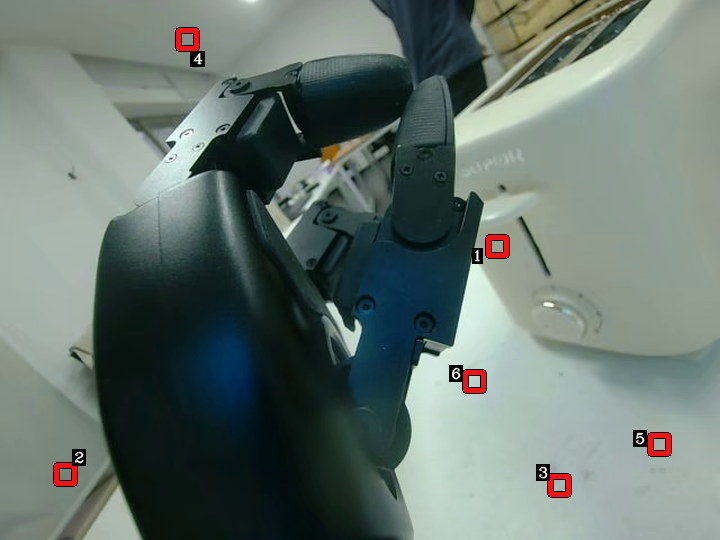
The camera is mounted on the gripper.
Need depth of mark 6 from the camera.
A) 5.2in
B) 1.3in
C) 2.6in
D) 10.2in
D
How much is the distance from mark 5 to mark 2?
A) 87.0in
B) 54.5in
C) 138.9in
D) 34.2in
B
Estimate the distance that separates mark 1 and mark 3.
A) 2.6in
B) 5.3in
B
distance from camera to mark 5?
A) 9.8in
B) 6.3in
B
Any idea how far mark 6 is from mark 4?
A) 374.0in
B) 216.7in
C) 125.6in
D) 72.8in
C
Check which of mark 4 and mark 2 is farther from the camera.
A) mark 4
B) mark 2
A
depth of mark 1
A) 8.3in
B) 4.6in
A
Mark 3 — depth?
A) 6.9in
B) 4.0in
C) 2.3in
A
